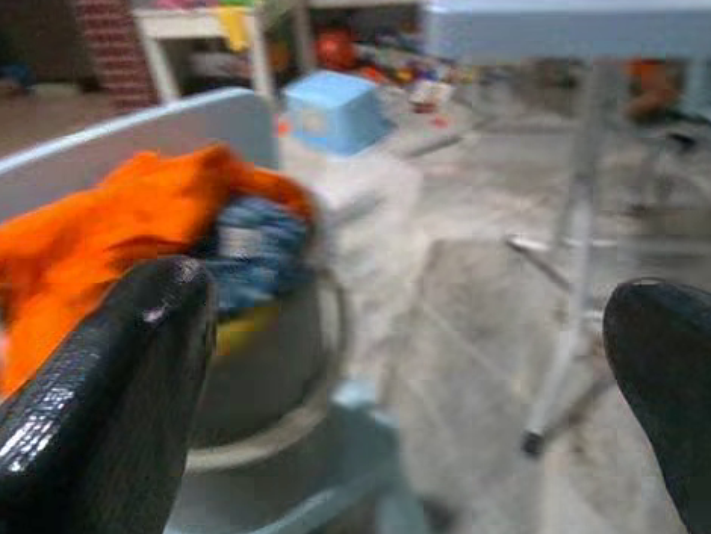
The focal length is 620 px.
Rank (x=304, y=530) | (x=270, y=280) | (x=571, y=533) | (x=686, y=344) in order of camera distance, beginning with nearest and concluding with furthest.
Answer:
(x=686, y=344) < (x=270, y=280) < (x=304, y=530) < (x=571, y=533)

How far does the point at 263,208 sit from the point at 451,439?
2.267 feet

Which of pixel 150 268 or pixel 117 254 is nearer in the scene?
pixel 150 268

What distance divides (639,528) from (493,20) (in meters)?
0.77

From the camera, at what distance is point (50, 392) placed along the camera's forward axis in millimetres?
64

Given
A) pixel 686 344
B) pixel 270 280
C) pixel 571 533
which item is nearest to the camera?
pixel 686 344

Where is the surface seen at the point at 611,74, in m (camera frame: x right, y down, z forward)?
(0.379, -0.285, 0.895)

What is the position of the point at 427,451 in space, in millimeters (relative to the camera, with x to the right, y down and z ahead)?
(123, 315, 1056)

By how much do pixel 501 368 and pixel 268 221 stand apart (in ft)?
2.62

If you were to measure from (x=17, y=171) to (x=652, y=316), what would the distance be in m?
0.72

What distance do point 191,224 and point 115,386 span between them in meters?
0.46

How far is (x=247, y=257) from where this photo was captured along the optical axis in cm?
48.9

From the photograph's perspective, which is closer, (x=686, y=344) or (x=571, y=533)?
(x=686, y=344)

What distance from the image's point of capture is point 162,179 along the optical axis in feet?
1.76

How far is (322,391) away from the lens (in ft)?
2.01

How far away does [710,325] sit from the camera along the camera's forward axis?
3.05 inches

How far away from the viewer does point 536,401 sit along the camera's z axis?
3.634ft

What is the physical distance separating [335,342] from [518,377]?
2.040 feet

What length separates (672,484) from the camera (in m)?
0.09

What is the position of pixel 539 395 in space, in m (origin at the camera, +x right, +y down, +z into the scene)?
(0.334, 0.234, 1.116)

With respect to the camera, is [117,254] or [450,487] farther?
[450,487]

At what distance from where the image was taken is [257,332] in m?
0.47

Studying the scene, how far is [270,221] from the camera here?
0.50 meters
